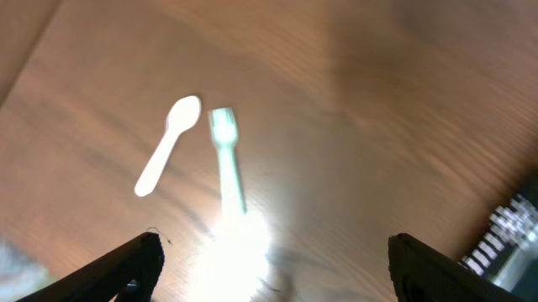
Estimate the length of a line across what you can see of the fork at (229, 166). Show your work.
Physical size ≈ 15.6 cm
Endpoints: (221, 108), (236, 216)
Size in pixels = √((236 - 221)² + (216 - 108)²) = 109 px
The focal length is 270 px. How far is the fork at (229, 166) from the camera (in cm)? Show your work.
Depth = focal length × physical size / size in pixels = 270 × 15.6 / 109 = 38.6 cm
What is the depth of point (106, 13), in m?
0.411
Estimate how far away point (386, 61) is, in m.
0.367
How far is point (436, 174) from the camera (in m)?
0.360
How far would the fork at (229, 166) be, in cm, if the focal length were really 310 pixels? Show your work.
Depth = focal length × physical size / size in pixels = 310 × 15.6 / 109 = 44.4 cm
